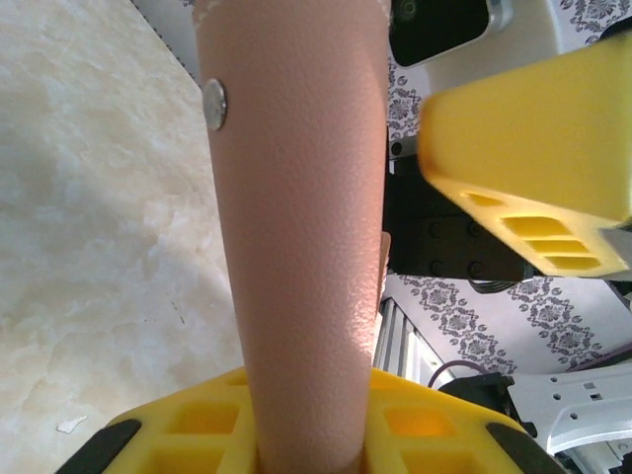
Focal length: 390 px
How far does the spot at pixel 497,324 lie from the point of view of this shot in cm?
About 66.7 centimetres
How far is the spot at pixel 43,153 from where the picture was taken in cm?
About 30.7 centimetres
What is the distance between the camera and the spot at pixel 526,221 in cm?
About 7.9 centimetres
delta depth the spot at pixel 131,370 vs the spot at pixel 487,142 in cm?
About 19.7 centimetres
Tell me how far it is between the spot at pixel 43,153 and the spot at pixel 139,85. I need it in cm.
About 20.1 centimetres
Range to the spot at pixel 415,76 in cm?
About 57.3 centimetres
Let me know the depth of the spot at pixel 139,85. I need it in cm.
About 46.9 centimetres
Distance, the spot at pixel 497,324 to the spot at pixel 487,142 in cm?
About 68.7 centimetres
